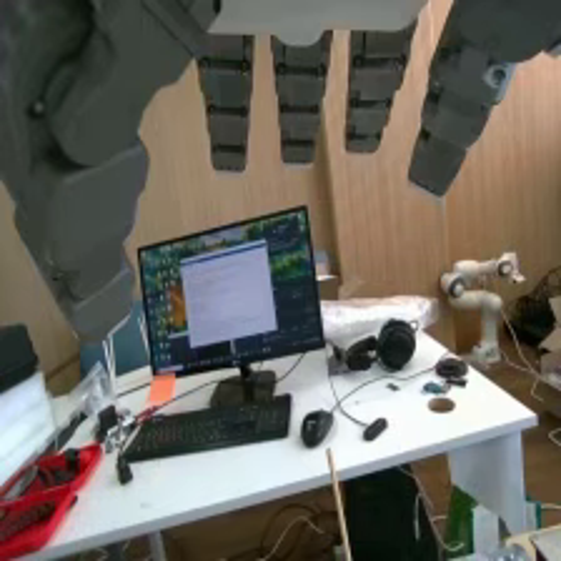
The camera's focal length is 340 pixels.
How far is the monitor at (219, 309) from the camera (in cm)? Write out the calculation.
True span ≈ 54.1 cm
Opposite edges: (145, 319), (317, 298)
Span in the image = sqrt((317 - 145)^2 + (319 - 298)^2) = 173 px
Distance from the camera = focal length * true span / span in the image = 340 * 54.1 / 173 = 106.3 cm
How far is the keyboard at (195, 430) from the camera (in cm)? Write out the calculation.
True span ≈ 43.0 cm
Opposite edges: (133, 441), (289, 415)
Span in the image = sqrt((289 - 133)^2 + (441 - 415)^2) = 158 px
Distance from the camera = focal length * true span / span in the image = 340 * 43.0 / 158 = 92.5 cm
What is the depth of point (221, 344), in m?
1.050
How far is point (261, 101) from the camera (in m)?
2.636
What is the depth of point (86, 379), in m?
1.070
